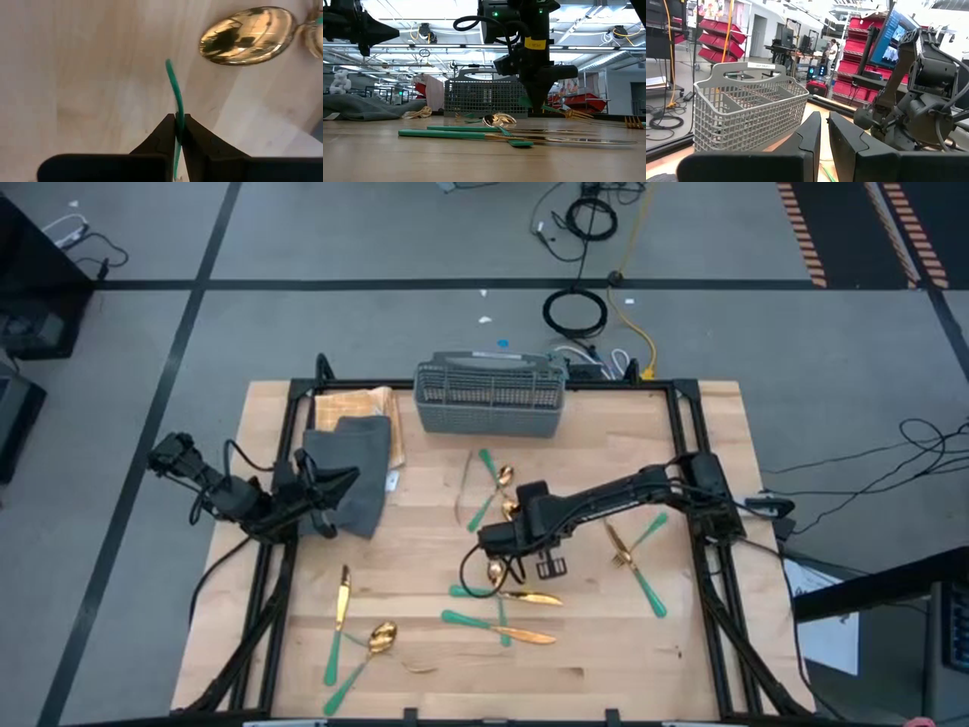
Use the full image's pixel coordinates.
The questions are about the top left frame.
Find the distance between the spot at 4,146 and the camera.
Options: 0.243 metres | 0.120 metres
0.120 metres
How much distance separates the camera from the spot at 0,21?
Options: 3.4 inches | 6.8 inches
3.4 inches
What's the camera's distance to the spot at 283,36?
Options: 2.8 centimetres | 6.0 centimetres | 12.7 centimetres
12.7 centimetres
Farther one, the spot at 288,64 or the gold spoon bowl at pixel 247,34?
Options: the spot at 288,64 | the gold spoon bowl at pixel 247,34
the spot at 288,64
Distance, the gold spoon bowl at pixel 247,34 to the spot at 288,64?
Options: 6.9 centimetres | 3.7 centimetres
6.9 centimetres
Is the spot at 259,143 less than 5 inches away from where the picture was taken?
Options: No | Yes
No
